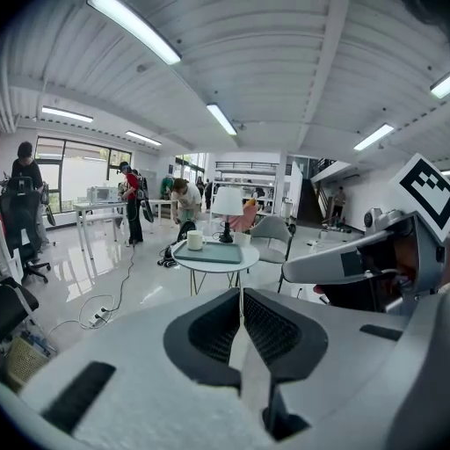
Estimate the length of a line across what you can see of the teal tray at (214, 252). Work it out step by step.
Actual span ≈ 34.6 cm
Opposite edges: (177, 249), (241, 254)
Apparent span = sqrt((241 - 177)^2 + (254 - 249)^2) = 64 px
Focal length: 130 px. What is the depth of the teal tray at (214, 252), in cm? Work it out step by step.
Depth = focal length * actual span / apparent span = 130 * 34.6 / 64 = 70.3 cm
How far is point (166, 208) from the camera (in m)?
4.296
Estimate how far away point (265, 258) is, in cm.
122.5
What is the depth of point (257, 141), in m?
3.861
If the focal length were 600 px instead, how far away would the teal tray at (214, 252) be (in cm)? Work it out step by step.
Depth = focal length * actual span / apparent span = 600 * 34.6 / 64 = 324.4 cm
